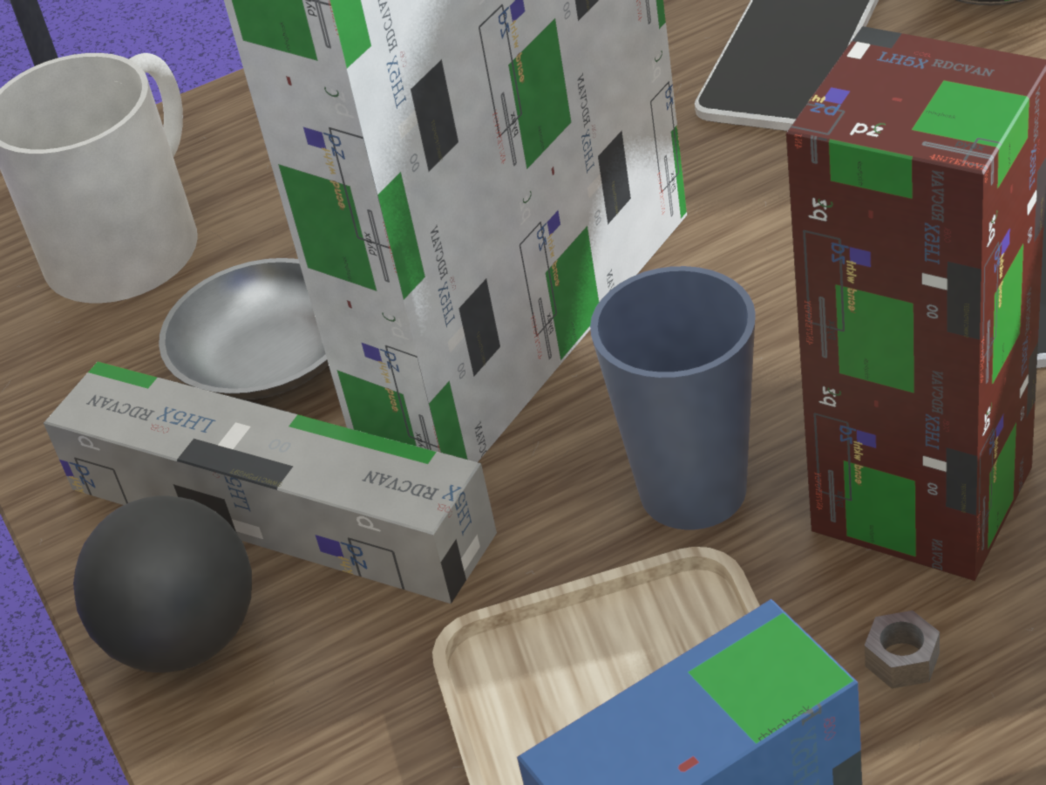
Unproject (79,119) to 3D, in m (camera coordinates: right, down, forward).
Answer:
(-0.231, -0.142, 1.032)

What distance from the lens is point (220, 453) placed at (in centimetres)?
85.6

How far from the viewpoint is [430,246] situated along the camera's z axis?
0.807m

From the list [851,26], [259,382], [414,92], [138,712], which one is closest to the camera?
[414,92]

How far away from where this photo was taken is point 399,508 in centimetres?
81.7

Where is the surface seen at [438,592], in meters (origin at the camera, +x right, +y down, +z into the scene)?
(-0.035, 0.084, 0.833)

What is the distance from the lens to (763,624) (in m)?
0.596

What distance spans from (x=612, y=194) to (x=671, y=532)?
0.172 m

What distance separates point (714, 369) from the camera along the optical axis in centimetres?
77.3

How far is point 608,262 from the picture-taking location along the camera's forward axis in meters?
0.942

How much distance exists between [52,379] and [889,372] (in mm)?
436

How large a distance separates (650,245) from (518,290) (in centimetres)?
11.9

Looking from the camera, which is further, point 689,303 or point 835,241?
point 689,303

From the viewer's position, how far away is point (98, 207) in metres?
0.975

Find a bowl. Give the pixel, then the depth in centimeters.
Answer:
(245, 331), 97.6 centimeters

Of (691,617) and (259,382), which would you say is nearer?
(691,617)

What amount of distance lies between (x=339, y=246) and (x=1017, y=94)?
0.902ft

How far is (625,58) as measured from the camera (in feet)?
2.944
